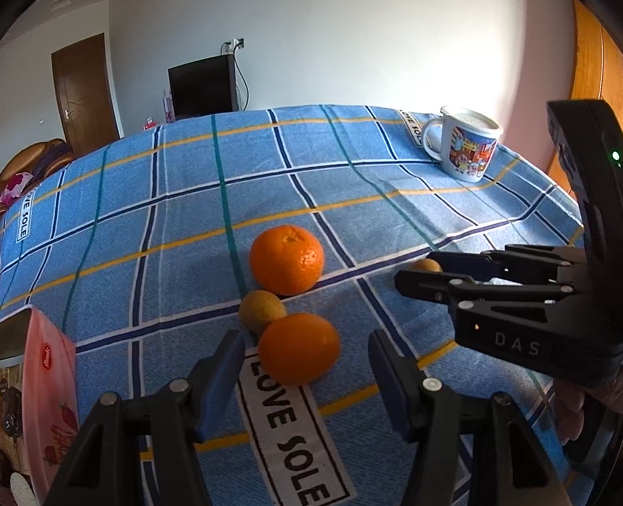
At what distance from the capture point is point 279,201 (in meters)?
0.238

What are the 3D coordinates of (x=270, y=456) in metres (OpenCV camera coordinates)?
(-0.019, 0.093, 0.089)

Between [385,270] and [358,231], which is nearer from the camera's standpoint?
[385,270]

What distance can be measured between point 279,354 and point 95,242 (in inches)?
9.02

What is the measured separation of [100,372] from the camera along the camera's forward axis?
105mm

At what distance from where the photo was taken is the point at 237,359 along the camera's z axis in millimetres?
101

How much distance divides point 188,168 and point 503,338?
1.004 feet

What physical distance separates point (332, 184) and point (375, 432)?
9.17 inches

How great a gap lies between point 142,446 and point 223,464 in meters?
0.045

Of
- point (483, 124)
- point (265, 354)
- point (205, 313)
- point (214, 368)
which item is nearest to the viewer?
point (214, 368)

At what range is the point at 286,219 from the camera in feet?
0.713

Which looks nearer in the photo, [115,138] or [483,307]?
[483,307]

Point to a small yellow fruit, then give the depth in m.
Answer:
(262, 310), 0.129 m

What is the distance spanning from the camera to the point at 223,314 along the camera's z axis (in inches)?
5.75

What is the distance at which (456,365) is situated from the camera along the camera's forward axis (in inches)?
4.88

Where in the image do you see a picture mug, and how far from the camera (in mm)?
[466,144], 280 mm

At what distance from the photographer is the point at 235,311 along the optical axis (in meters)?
0.149

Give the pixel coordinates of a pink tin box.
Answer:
(50, 402)

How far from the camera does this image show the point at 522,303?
7.5 cm

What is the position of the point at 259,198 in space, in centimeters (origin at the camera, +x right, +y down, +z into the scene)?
(-5.1, -5.3, 24.3)
